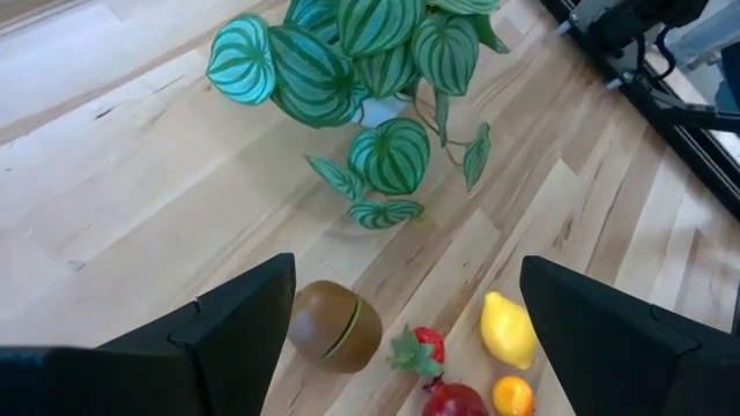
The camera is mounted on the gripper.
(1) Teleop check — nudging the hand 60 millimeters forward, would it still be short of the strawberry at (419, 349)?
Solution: Yes
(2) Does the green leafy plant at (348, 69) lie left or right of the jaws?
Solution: left
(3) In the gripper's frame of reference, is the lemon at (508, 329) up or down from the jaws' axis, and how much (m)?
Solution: down 0.13
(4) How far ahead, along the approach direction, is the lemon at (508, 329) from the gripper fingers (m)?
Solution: 0.15
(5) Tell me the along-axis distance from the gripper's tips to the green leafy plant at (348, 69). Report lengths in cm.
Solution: 15
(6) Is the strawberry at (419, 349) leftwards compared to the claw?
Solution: No
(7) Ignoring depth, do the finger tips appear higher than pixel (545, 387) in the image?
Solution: Yes
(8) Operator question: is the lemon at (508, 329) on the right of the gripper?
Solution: Yes
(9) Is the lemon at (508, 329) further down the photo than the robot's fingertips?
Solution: Yes
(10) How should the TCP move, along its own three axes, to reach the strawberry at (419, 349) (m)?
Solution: right 0.02, down 0.13 and forward 0.12
